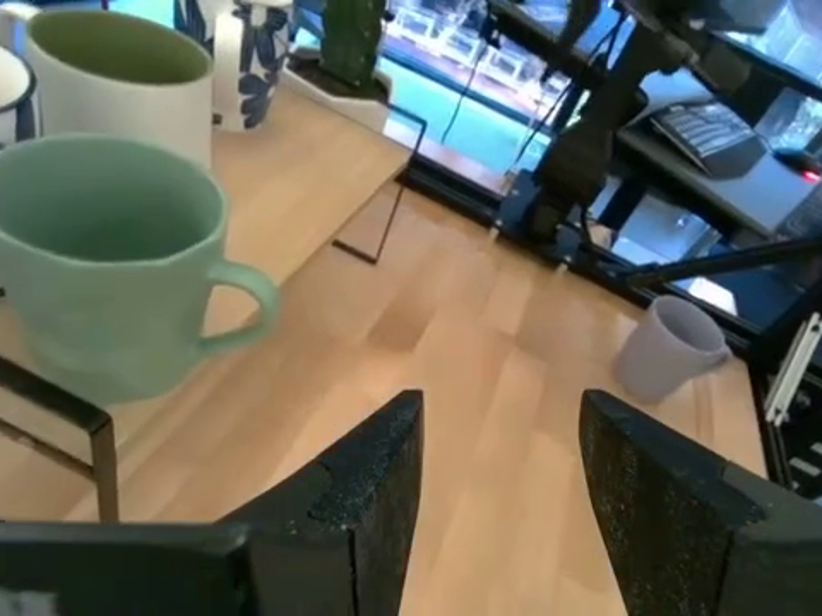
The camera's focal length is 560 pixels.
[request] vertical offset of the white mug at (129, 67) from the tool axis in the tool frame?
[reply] Up: 3.3 inches
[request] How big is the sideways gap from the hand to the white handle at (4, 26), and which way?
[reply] Left: 10.6 inches
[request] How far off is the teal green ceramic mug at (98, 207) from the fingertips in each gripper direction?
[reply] Left: 6.7 inches, up: 0.6 inches, forward: 6.0 inches
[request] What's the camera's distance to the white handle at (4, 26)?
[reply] 12.6 inches
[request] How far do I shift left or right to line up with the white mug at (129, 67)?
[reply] Left: 8.4 inches
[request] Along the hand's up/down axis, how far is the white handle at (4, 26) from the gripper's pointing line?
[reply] Up: 4.1 inches
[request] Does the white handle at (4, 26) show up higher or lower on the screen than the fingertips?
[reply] Higher
